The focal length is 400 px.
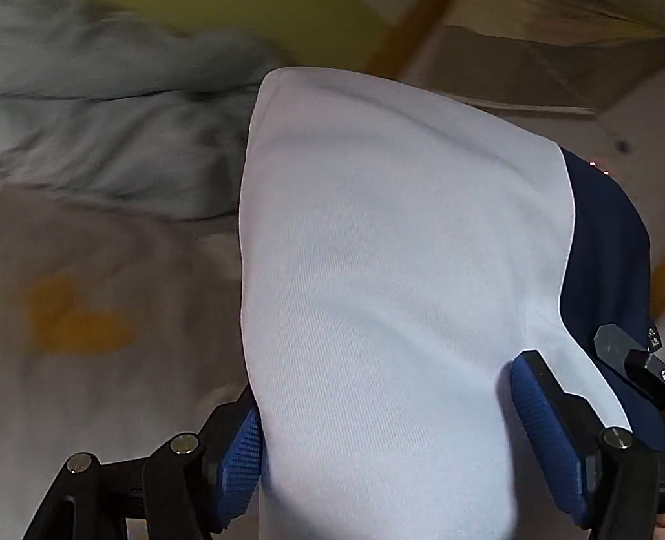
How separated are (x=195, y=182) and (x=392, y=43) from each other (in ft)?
2.748

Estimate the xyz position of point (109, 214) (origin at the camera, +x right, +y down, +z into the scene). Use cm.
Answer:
(-34.7, -8.1, 53.9)

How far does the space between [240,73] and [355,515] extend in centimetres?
87.2

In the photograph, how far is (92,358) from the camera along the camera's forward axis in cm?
35.7

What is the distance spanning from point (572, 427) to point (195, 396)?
0.391m

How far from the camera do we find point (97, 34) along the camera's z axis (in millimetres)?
466

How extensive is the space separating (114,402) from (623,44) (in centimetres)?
112.1

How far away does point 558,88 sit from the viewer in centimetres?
74.0

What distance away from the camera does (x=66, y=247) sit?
0.440 m

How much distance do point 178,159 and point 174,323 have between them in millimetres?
282

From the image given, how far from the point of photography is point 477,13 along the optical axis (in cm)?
87.8

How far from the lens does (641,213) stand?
679 mm

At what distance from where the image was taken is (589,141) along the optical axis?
765 mm

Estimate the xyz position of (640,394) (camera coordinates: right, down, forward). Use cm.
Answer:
(13.8, 6.0, 13.5)

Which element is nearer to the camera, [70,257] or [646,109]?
[70,257]

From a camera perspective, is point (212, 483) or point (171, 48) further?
point (171, 48)

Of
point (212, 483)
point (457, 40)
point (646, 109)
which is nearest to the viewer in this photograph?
point (212, 483)

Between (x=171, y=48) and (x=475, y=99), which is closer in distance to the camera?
(x=171, y=48)

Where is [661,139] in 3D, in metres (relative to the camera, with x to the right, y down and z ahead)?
(0.738, -0.302, 0.639)

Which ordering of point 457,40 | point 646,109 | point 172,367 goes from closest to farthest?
point 172,367 < point 646,109 < point 457,40

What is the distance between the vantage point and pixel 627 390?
13.4 centimetres

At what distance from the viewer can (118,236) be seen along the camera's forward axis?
20.53 inches

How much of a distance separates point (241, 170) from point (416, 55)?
30.25 inches
